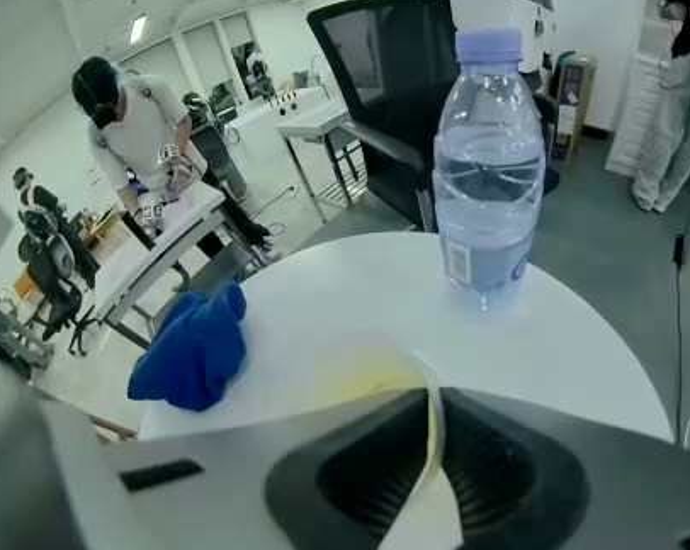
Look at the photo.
<question>Let me know the depth of the blue cap at x=490, y=46. Roughly is fine. Tell me briefly.</question>
<answer>About 72 mm.</answer>
<question>Work out which of the surface at x=420, y=238 and the surface at x=595, y=192 is closer to the camera. Tell me briefly.</question>
<answer>Looks like the surface at x=420, y=238.</answer>
<question>Check which of the surface at x=549, y=117 and the surface at x=374, y=231 is farther from the camera. Answer in a sentence.</question>
<answer>I think the surface at x=374, y=231.</answer>
<question>Depth to the surface at x=254, y=384, please. Roughly is fine. Tell me briefly.</question>
<answer>243 mm from the camera.</answer>
<question>I want to know how far the surface at x=595, y=192 is from the blue cap at x=490, y=46. Roughly is fine. Answer in a sentence.</question>
<answer>That's roughly 1618 mm.</answer>
